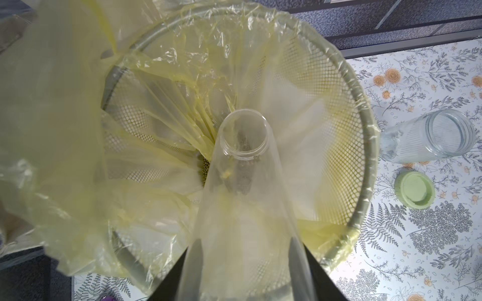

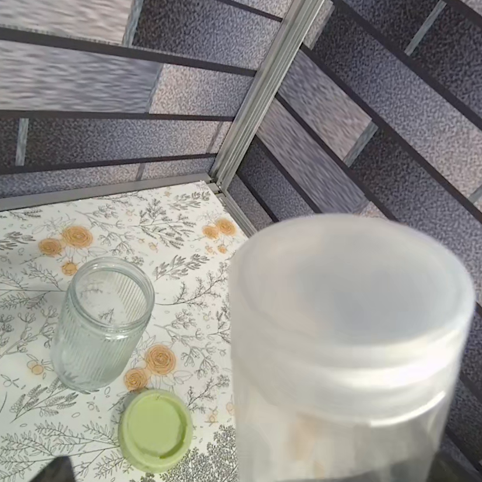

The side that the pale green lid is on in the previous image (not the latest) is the right.
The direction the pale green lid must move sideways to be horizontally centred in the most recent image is right.
